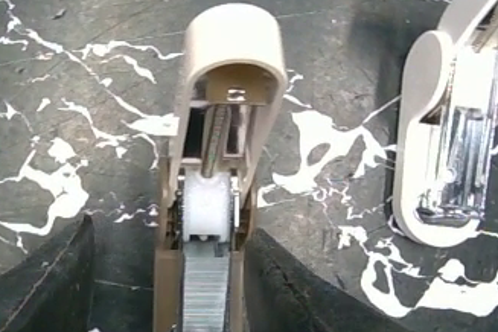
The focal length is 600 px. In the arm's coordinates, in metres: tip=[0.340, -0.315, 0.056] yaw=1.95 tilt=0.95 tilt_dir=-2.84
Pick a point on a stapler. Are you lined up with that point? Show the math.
Stapler: at (213, 197)
Spot straight below the gripper: (158, 238)
Offset right in the image ≈ 0.015 m
Offset up in the image ≈ 0.011 m
Image right, in the arm's axes = (cos(yaw), sin(yaw)) = (cos(1.95), sin(1.95)) = (-0.370, 0.929)
Image up, in the arm's axes = (-sin(yaw), cos(yaw)) = (-0.929, -0.370)
Move = offset right * image right + offset up * image up = 0.015 * (-0.370, 0.929) + 0.011 * (-0.929, -0.370) = (-0.016, 0.010) m
New position = tip + move = (0.340, -0.315) + (-0.016, 0.010) = (0.324, -0.305) m
Length of the move = sqrt((-0.016)^2 + 0.010^2) = 0.019 m
Lined up (within 0.02 m)? 0.019 < 0.02, so yes
